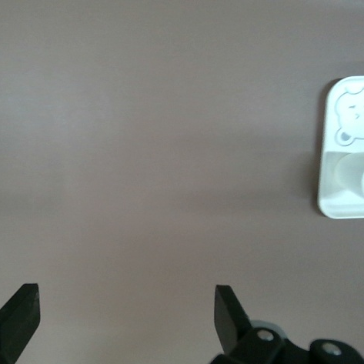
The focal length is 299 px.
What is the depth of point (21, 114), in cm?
47.4
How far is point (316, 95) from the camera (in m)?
0.456
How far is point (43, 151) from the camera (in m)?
0.485
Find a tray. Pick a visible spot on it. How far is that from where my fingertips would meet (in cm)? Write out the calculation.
Where the fingertips would meet: at (126, 300), depth ≈ 16.4 cm
Tray: at (339, 203), depth ≈ 48.3 cm
Forward = object depth − fingertip depth = 48.3 − 16.4 = 31.9 cm
Right of the fingertips ≈ 32.8 cm
Down from the fingertips ≈ -3.7 cm
Distance = √(forward² + right² + down²) = √(31.9² + 32.8² + (-3.7)²) = 45.9 cm
